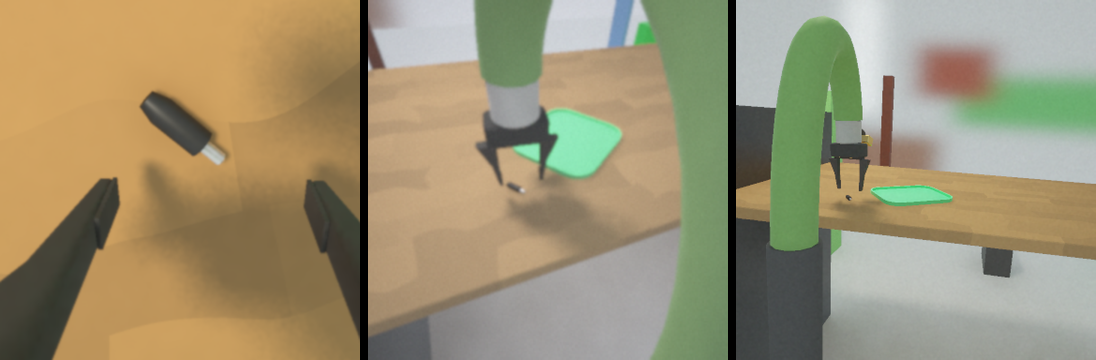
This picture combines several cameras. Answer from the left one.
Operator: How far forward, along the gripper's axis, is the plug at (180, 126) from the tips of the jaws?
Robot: 2 centimetres
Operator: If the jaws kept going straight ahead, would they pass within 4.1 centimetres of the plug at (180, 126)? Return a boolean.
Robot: True
